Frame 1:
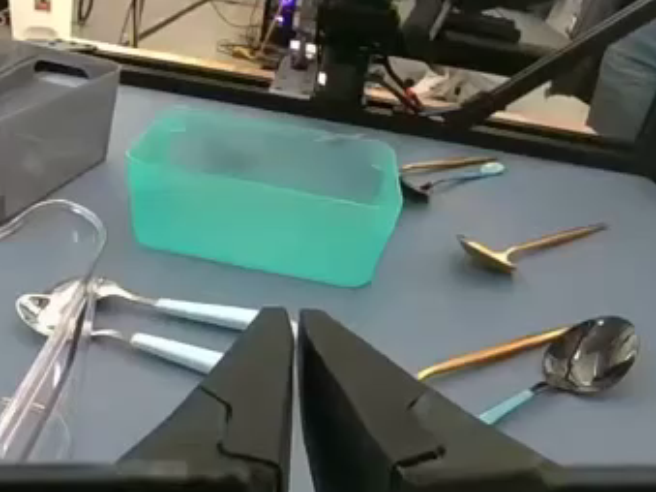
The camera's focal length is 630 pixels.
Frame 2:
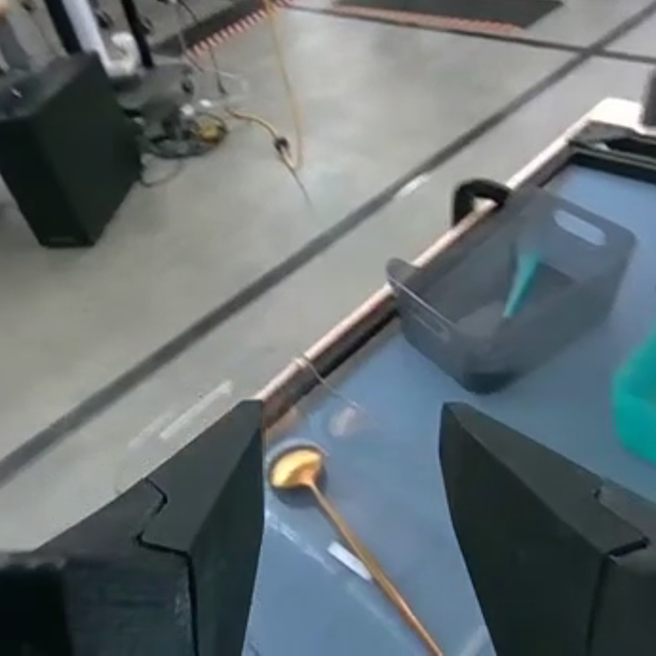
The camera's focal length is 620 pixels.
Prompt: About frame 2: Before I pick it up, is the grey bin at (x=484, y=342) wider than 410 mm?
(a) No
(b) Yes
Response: a

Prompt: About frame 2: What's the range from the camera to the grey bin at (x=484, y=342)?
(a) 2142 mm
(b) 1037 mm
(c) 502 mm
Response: c

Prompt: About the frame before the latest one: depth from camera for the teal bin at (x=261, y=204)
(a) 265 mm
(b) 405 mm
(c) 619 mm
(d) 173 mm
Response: b

